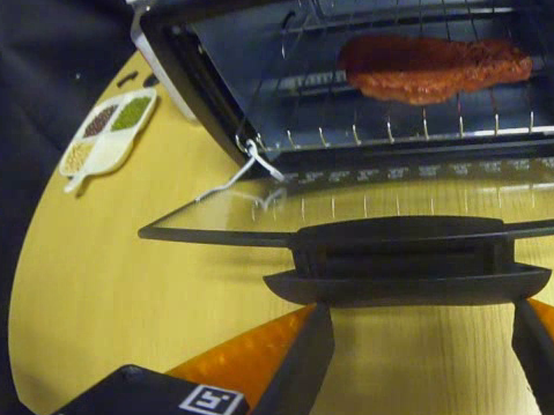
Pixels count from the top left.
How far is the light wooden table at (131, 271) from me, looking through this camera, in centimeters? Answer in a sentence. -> The depth of the light wooden table at (131, 271) is 35.9 cm.
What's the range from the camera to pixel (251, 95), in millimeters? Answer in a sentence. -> In camera coordinates, pixel (251, 95) has a depth of 285 mm.
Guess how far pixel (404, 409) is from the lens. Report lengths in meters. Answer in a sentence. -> Pixel (404, 409) is at a depth of 0.199 m.
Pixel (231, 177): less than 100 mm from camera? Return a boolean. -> False
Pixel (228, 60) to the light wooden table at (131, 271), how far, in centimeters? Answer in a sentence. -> Going straight from pixel (228, 60) to the light wooden table at (131, 271) covers 24.4 cm.
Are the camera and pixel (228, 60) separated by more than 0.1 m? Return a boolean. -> True
